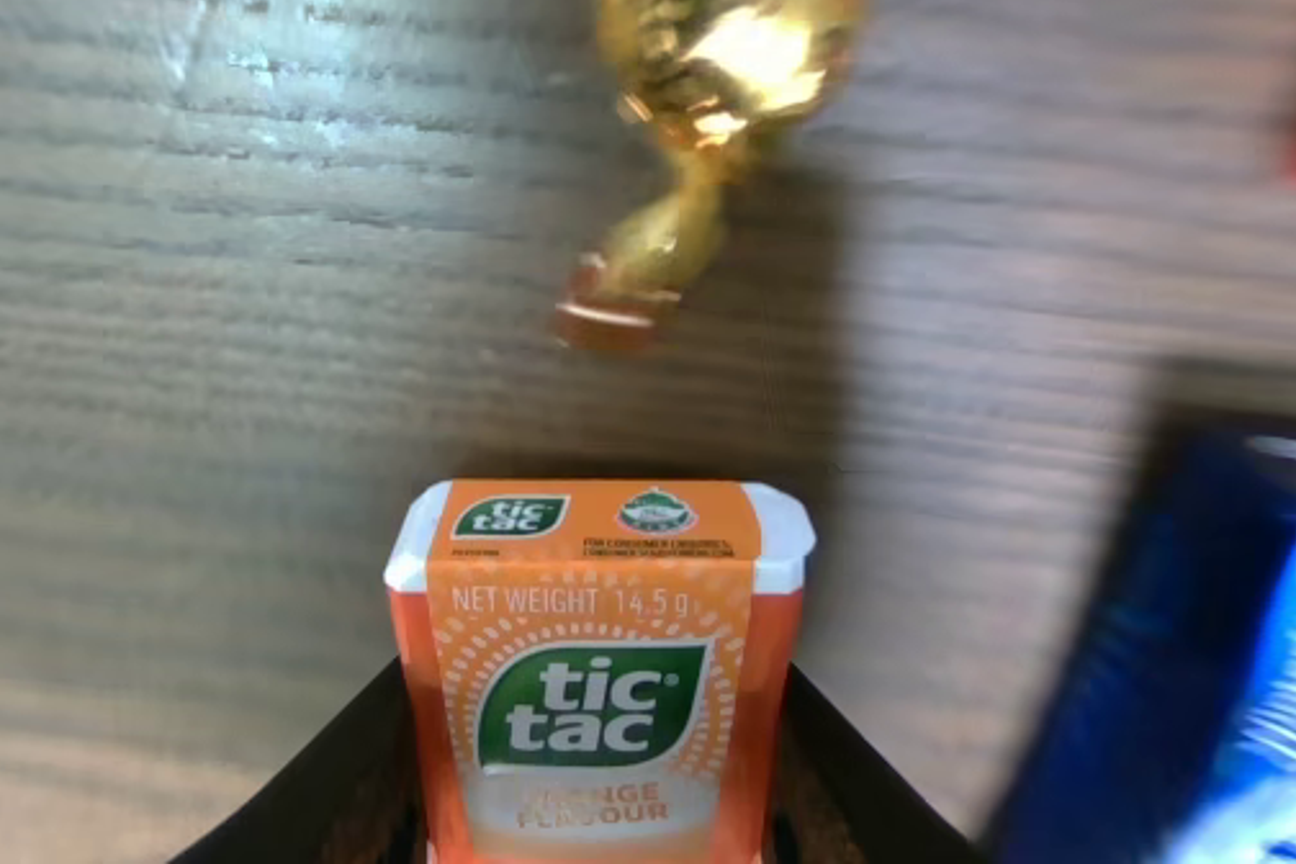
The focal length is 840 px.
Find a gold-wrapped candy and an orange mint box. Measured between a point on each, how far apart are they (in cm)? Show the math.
Gold-wrapped candy: at (731, 14), depth ≈ 7.2 cm
Orange mint box: at (600, 595), depth ≈ 7.2 cm
Difference in the image plane ≈ 5.2 cm
Depth difference = 7.2 − 7.2 = 0.0 cm
Straight-line distance = √(difference in the image plane² + depth difference²) = √(5.2² + 0.0²) = 5.2 cm
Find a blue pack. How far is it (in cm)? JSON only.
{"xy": [1227, 747], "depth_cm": 8.5}
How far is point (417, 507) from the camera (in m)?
0.080
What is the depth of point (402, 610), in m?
0.073
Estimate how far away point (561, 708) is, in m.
0.076
